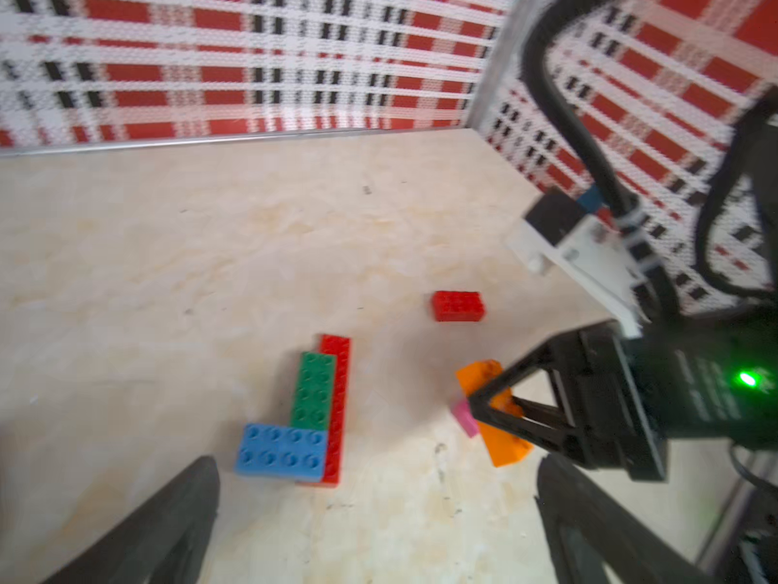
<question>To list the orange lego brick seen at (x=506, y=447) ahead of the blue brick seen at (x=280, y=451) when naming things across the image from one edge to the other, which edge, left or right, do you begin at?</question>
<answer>right</answer>
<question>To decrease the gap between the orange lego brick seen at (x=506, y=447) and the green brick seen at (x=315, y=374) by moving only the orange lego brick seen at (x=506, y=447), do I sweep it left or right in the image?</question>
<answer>left</answer>
